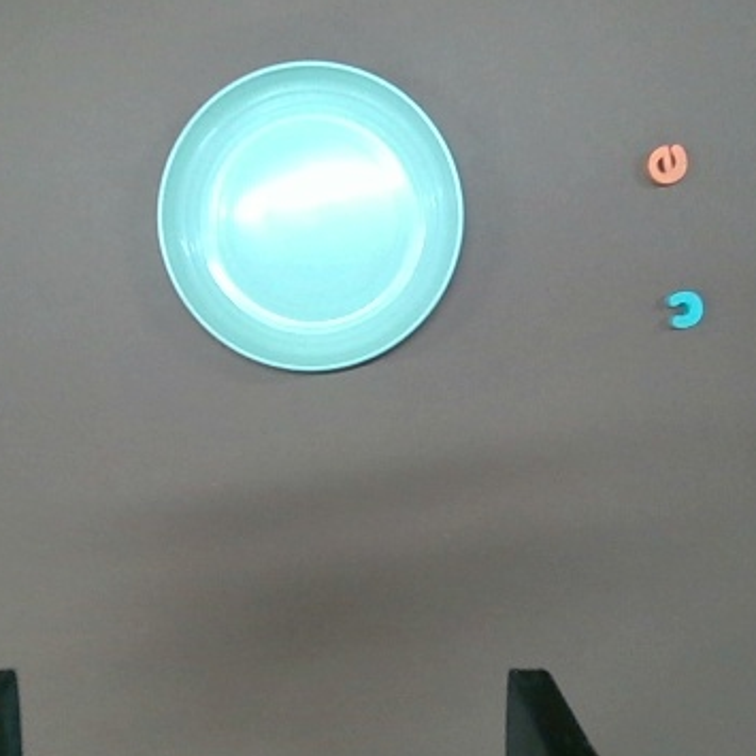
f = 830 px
Prompt: Estimate the distance between the fingertips and the plate at x=307, y=186.
1) 427mm
2) 234mm
Response: 1

